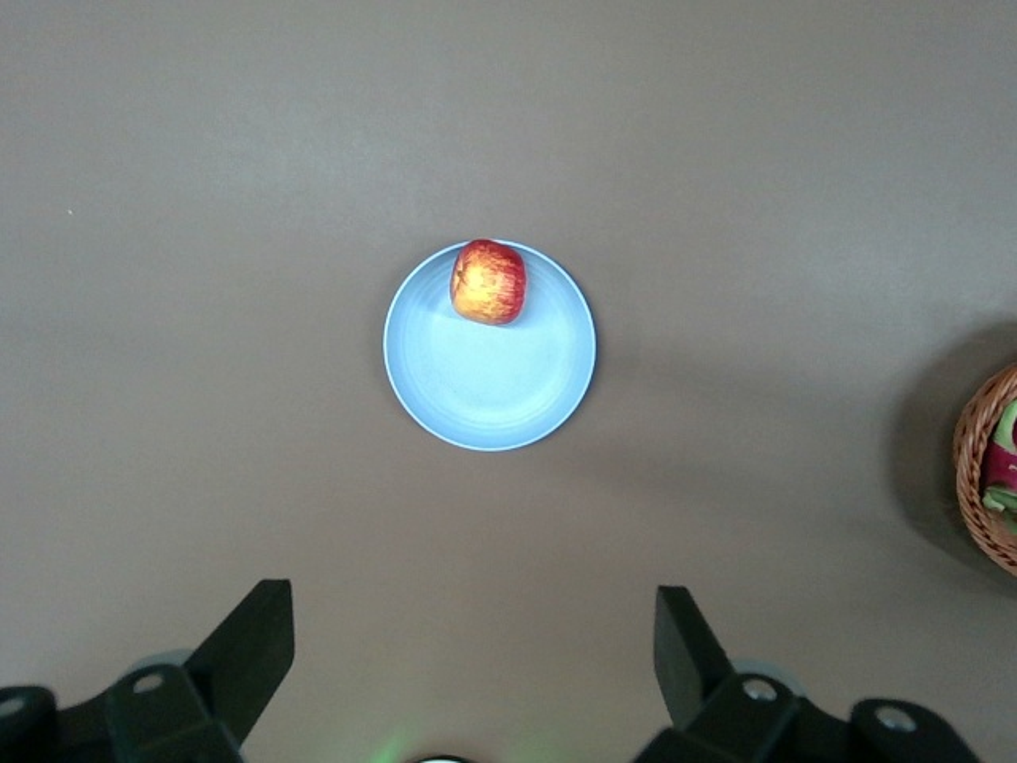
the apple at (490, 283) grasp width (metres): 0.064
camera depth of the apple at (490, 283) (metres): 0.532
